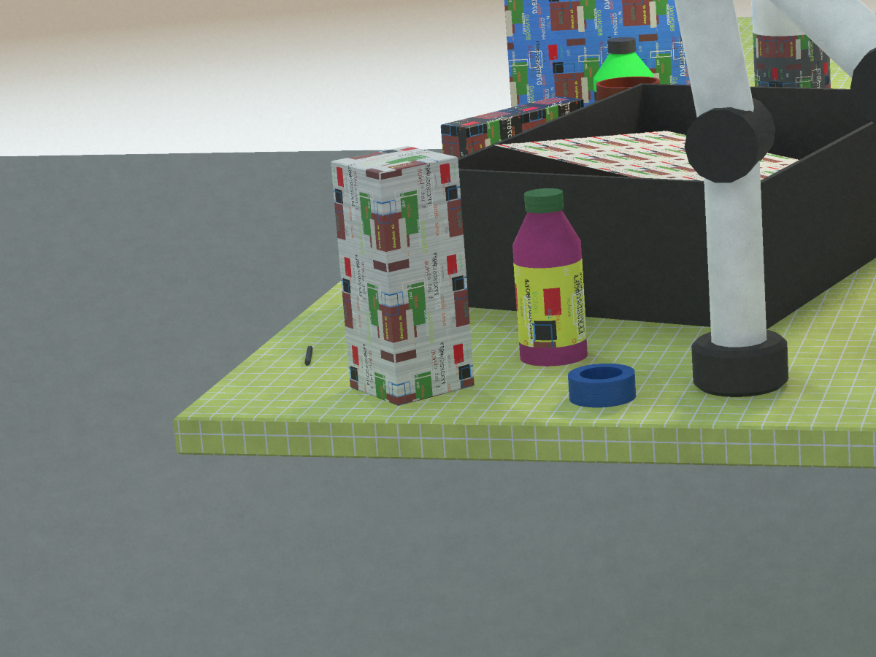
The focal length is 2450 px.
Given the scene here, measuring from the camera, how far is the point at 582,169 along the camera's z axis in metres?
2.31

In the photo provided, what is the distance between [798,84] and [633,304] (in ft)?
1.73

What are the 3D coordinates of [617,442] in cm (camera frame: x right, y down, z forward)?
(12.9, 8.1, 176.1)

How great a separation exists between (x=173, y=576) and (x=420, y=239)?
6.925 feet

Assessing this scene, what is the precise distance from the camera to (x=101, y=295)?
18.496 feet

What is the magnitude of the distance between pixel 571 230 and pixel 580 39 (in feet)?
2.68

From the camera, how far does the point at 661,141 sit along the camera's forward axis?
2.28 meters

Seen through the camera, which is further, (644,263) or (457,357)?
(644,263)

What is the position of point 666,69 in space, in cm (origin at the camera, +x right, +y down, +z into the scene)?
(25.0, -28.3, 268.5)

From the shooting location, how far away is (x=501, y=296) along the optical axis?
2083mm

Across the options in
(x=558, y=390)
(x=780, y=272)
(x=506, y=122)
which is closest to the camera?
(x=558, y=390)

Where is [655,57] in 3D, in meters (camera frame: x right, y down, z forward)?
(0.237, -0.297, 2.683)

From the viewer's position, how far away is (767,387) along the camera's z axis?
70.76 inches

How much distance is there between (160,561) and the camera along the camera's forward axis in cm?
391.2

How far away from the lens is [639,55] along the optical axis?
2683 millimetres

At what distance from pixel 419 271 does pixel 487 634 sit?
1.77 metres

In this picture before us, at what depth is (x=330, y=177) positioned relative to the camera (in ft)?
22.13

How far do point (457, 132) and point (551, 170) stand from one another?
0.705 feet

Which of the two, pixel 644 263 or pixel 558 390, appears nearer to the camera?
pixel 558 390

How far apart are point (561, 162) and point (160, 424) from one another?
2464 mm

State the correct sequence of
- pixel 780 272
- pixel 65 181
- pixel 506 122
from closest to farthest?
1. pixel 780 272
2. pixel 506 122
3. pixel 65 181

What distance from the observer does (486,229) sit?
207.3cm
